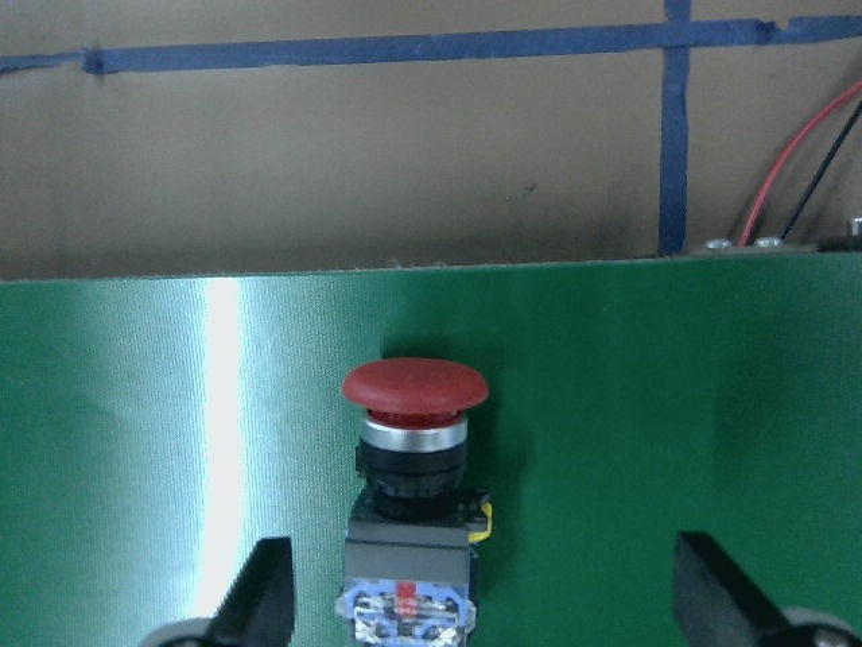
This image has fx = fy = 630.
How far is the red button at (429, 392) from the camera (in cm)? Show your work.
Actual size ≈ 4.1 cm
Edges: (342, 392), (486, 392)
Apparent size = 486 - 342 = 144 px
Depth = focal length × actual size / apparent size = 630 × 4.1 / 144 = 17.9 cm
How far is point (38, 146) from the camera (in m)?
0.268
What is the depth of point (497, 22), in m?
0.247
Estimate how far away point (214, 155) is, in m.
0.261
